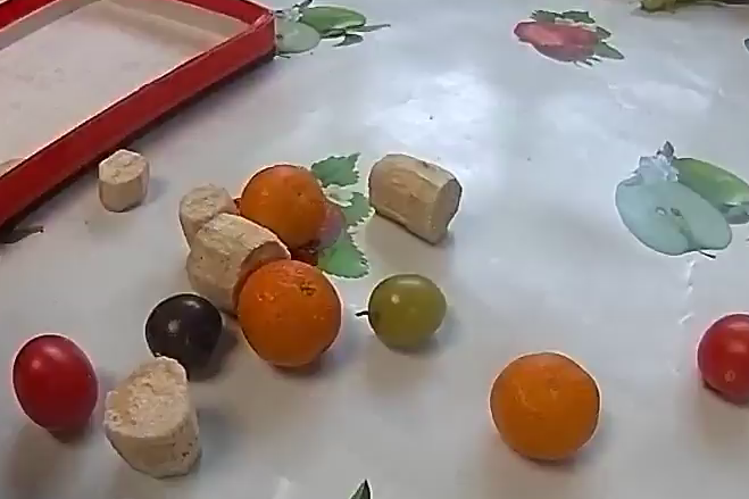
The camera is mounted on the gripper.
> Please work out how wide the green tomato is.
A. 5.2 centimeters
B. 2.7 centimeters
B
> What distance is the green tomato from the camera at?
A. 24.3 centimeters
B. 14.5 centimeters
A
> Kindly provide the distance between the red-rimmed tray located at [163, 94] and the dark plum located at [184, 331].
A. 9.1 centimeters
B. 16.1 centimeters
B
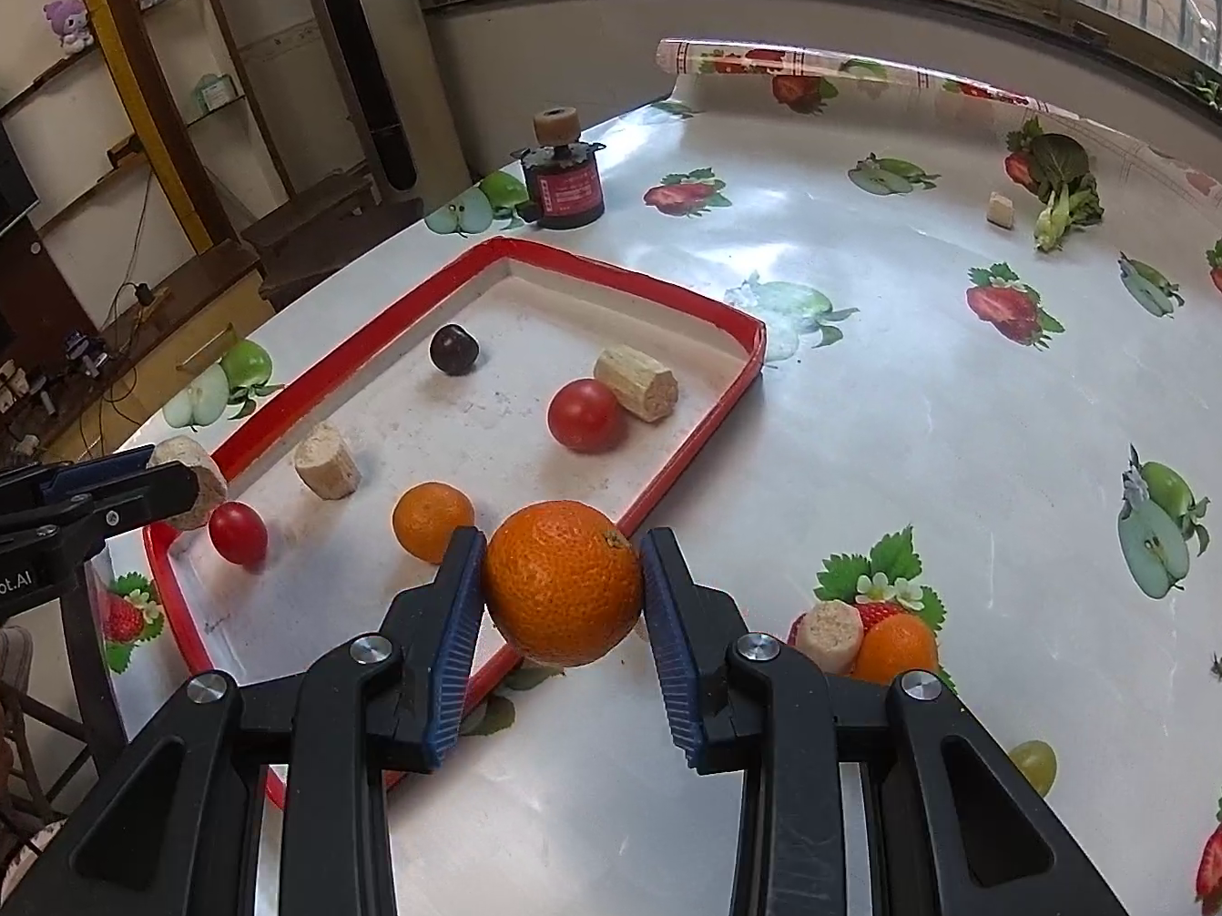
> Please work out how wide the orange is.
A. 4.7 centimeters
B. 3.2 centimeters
B
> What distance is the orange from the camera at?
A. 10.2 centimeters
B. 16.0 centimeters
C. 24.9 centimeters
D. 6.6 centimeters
A
